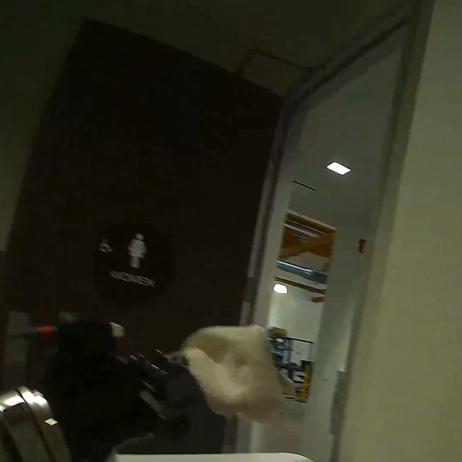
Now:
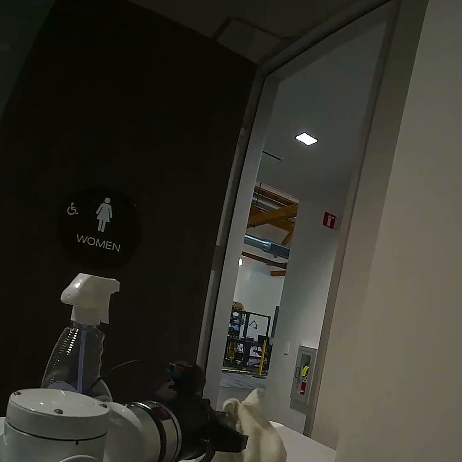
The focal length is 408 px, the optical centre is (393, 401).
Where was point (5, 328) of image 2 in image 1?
[41, 361]
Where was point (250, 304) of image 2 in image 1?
[294, 330]
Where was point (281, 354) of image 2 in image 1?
[321, 380]
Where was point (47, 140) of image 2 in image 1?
[77, 178]
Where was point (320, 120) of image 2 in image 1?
[348, 149]
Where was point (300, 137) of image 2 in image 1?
[331, 166]
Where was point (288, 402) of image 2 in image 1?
[327, 430]
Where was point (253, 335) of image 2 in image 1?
[296, 360]
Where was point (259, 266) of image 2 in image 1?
[302, 293]
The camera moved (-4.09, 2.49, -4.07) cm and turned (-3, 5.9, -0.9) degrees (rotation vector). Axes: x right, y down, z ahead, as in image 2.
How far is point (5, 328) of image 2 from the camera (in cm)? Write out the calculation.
In image 1: (41, 361)
Lens distortion: too large to triangulate
Depth: about 117.5 cm
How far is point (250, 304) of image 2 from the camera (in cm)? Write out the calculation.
In image 1: (294, 330)
Lens distortion: small
With the camera's turn undone = (294, 330) rotated by (3, -5.9, 0.9) degrees = (248, 303)
Parallax in x = 248 - 250 = -2 px, too small to triangulate
Depth: about 482.7 cm
